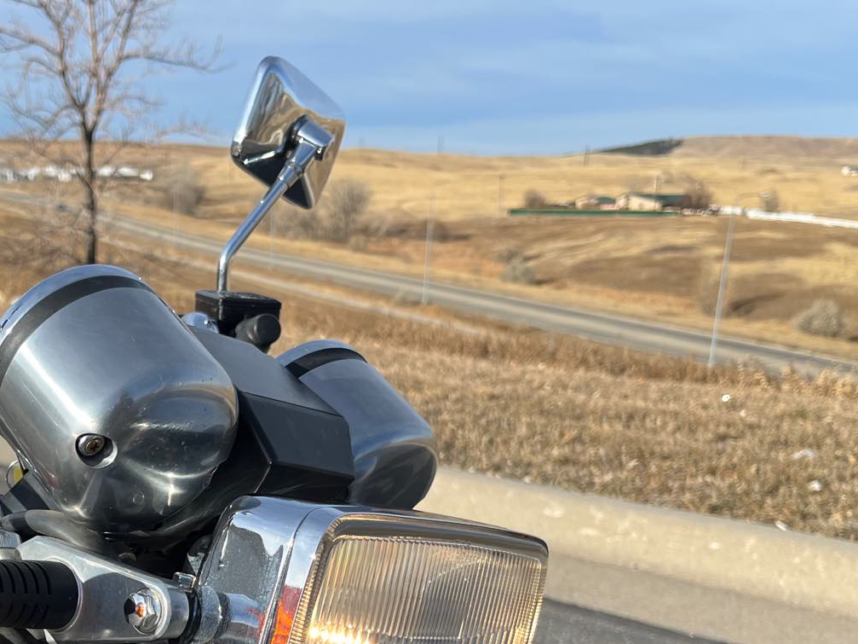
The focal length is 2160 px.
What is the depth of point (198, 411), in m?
0.91
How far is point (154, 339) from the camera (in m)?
0.92
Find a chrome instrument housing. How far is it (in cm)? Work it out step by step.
Location: (106, 400)
Edges: (25, 295), (188, 501)
Apparent size = sqrt((188 - 25)^2 + (501 - 295)^2) = 263 px
Real size ≈ 11.1 cm
Distance from the camera = focal length * real size / apparent size = 2160 * 11.1 / 263 = 91.2 cm
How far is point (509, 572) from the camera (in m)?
0.97
